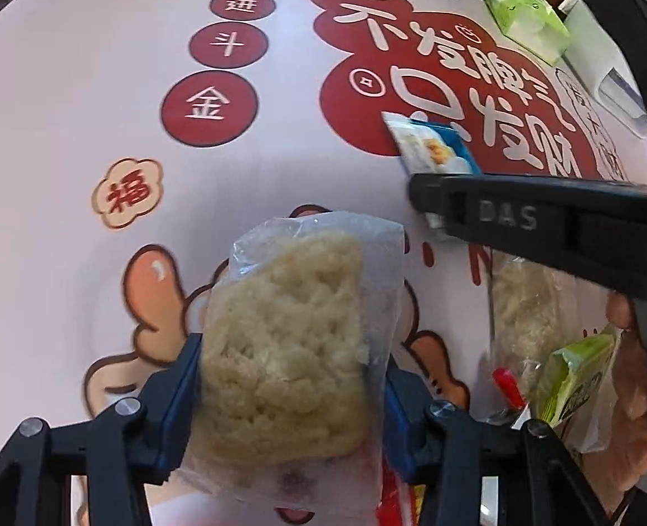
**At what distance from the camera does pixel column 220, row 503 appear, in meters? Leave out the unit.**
0.102

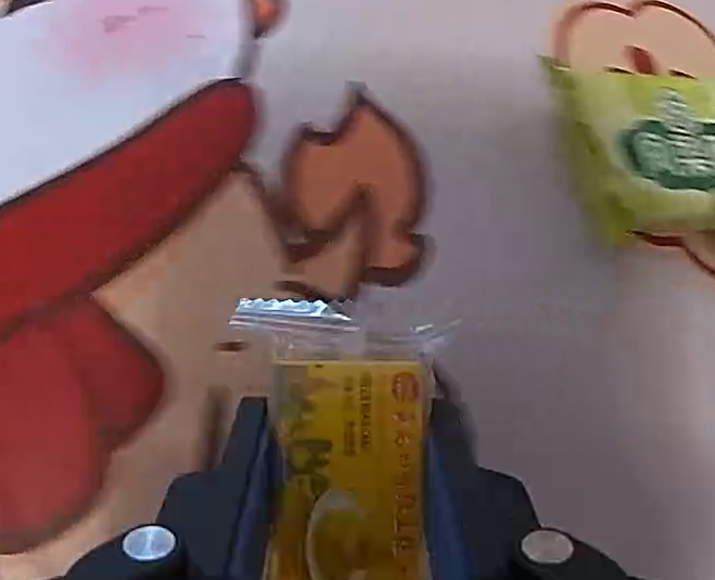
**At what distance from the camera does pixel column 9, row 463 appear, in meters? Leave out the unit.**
0.118

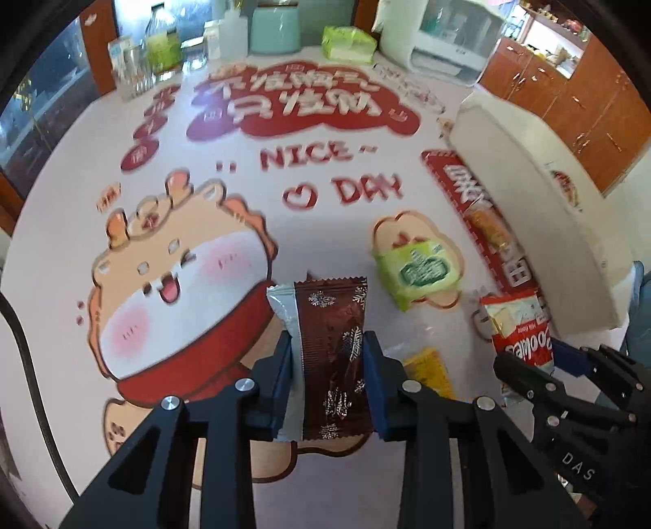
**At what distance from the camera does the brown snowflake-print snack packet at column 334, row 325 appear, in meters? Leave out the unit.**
0.107

